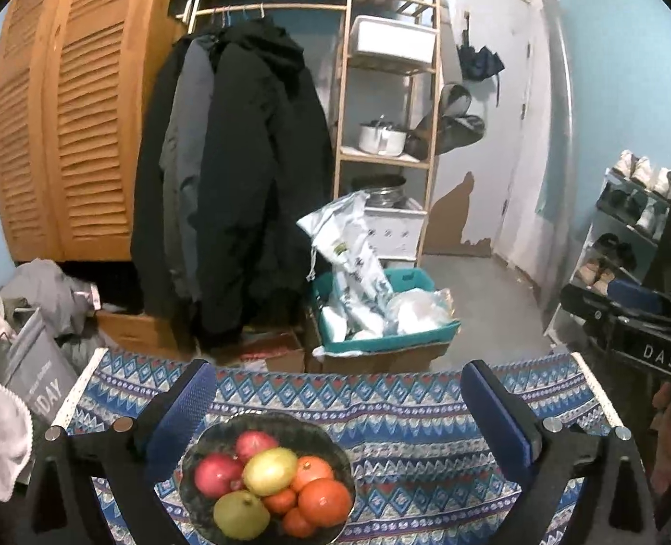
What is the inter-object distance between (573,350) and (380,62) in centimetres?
143.9

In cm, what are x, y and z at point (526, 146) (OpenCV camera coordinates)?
(123.6, -82.3, 149.1)

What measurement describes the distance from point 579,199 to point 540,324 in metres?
0.72

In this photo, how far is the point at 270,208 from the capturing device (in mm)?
654

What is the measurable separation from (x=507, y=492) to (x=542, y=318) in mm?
1348

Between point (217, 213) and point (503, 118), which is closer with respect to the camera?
point (217, 213)

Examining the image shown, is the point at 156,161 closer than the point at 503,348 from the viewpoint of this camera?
Yes

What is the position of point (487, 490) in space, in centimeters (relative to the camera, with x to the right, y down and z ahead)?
(24.0, 34.4, 32.3)

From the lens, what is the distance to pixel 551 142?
1.30 meters

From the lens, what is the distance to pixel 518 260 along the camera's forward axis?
1730 millimetres

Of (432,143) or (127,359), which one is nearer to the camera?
(127,359)

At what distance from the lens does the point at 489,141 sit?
4.988 ft

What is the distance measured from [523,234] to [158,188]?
1.98 m

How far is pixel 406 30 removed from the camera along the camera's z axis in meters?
0.57

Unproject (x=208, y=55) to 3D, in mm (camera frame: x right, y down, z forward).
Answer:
(-289, -497, 490)

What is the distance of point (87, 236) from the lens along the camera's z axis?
62.6 cm

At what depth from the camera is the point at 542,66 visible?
114.8 centimetres

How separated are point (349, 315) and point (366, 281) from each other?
99 millimetres

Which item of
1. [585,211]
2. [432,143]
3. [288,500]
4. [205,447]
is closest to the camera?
[288,500]

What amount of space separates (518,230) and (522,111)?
0.82 metres

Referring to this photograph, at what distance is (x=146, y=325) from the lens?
0.80 m

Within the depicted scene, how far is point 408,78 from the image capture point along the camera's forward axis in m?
0.92

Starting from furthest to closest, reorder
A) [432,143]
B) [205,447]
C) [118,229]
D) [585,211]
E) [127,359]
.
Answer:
[585,211] > [432,143] > [118,229] > [127,359] > [205,447]
